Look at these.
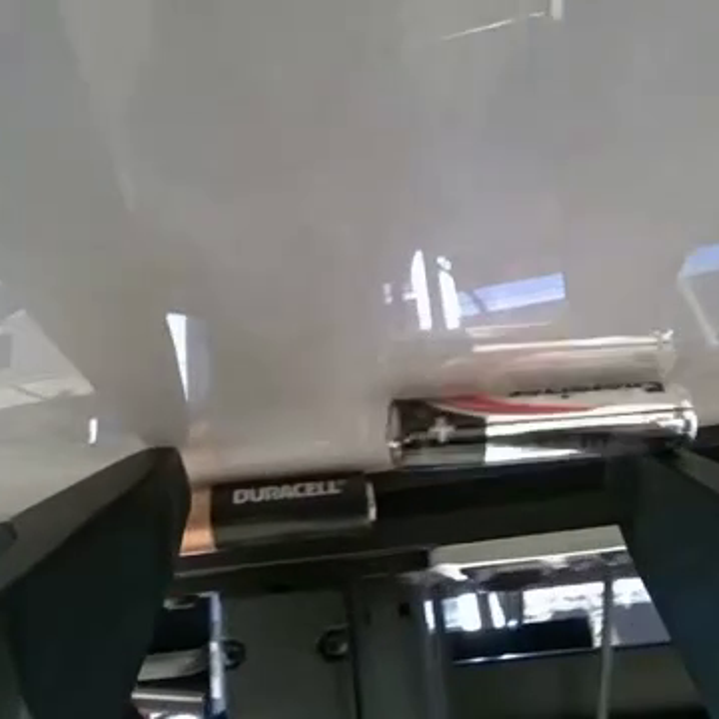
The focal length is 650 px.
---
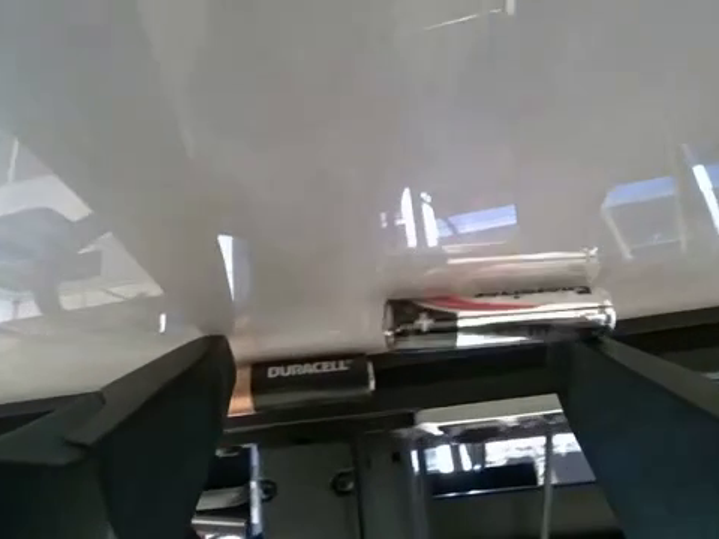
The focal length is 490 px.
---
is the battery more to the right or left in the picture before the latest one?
right

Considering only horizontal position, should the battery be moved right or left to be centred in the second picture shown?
left

